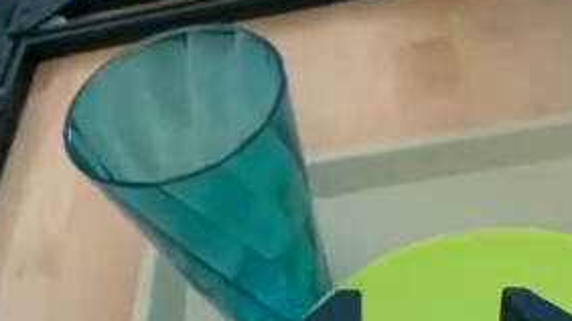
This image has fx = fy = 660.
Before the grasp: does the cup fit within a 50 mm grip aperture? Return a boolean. false
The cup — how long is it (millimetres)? approx. 138 mm
